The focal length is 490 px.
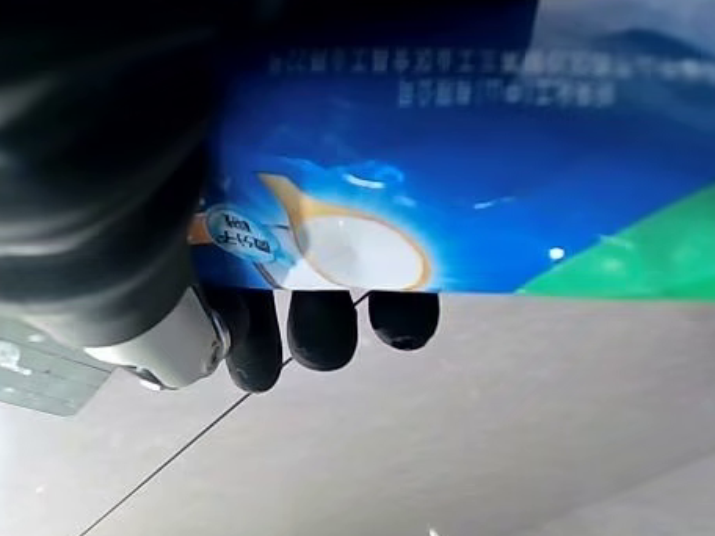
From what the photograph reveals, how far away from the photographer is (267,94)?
79mm

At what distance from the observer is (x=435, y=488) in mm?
937

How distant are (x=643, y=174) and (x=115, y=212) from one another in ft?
0.227

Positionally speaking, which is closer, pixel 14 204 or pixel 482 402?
pixel 14 204

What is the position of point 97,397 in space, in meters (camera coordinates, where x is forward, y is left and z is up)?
(0.575, 0.329, -0.163)

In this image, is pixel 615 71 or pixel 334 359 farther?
pixel 334 359

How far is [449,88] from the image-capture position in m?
0.075

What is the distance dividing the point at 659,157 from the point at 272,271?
0.216ft

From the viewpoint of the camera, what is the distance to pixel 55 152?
0.172ft

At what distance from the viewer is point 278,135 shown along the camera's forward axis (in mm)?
76

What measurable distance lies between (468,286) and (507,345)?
0.628 metres

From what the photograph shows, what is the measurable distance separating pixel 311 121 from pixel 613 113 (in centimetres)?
3.9

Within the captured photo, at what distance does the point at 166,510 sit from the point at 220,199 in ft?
2.886

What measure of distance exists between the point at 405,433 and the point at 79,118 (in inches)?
31.10

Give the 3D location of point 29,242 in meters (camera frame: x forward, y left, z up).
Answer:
(0.061, 0.044, 0.004)

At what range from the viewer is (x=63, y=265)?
0.211 feet

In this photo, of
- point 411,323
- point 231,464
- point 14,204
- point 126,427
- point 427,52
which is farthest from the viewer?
point 231,464

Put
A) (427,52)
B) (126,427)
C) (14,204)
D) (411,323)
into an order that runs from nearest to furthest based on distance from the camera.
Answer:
(14,204)
(427,52)
(411,323)
(126,427)

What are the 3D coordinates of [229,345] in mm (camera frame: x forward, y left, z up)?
(119, 32, -19)

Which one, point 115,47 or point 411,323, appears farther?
point 411,323

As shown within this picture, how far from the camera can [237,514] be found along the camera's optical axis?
84.4cm

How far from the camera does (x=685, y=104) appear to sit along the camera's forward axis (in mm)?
70

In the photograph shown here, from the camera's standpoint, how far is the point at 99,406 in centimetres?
58.8
